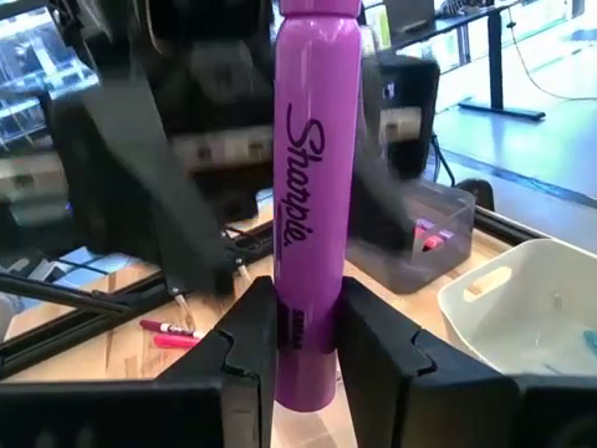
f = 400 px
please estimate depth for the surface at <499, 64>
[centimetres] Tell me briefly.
Along the camera's viewing axis, the surface at <499, 64> is 313.3 centimetres out.
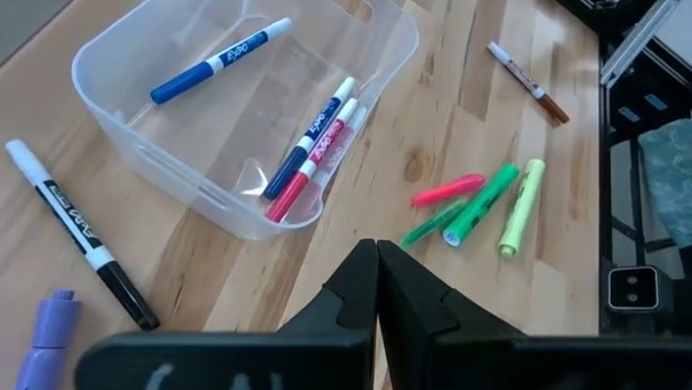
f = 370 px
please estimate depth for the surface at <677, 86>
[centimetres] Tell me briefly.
Along the camera's viewing axis, the surface at <677, 86> is 61.0 centimetres out.
